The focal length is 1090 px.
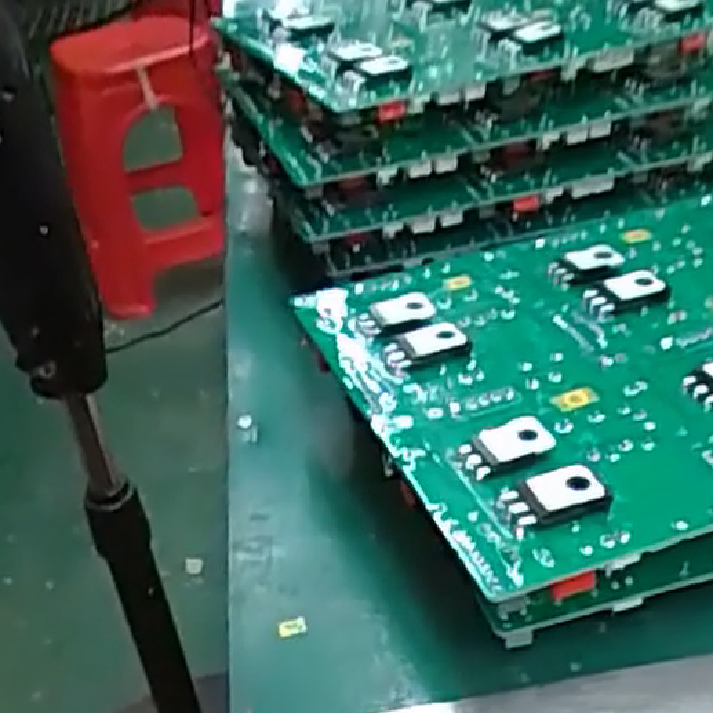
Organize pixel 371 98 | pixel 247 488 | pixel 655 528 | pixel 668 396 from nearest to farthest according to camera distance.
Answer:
pixel 655 528 → pixel 668 396 → pixel 247 488 → pixel 371 98

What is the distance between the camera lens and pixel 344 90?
444 millimetres

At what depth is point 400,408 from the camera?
1.080ft

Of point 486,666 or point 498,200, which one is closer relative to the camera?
point 486,666

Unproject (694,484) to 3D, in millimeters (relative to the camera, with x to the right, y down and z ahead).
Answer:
(89, 34, 282)

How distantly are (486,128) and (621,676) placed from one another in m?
0.26

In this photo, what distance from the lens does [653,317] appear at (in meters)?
0.35

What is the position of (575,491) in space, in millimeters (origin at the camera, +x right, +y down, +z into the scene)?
(57, 35, 279)

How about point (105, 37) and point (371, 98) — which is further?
point (105, 37)

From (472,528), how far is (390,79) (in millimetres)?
229

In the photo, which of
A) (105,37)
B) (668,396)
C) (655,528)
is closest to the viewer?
(655,528)

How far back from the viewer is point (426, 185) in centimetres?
46.9

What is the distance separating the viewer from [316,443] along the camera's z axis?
40.7 centimetres

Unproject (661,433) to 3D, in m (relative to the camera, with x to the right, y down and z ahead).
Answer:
(0.086, 0.022, 0.303)

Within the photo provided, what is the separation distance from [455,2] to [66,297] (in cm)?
39.7

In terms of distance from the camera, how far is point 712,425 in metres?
0.30

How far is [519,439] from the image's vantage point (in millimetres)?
298

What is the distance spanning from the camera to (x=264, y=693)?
295 millimetres

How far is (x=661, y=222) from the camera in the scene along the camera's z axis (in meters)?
0.42

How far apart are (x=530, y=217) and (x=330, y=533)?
0.19 meters

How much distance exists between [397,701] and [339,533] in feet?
0.26

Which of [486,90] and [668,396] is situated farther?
[486,90]

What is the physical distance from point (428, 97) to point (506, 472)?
20.3 centimetres
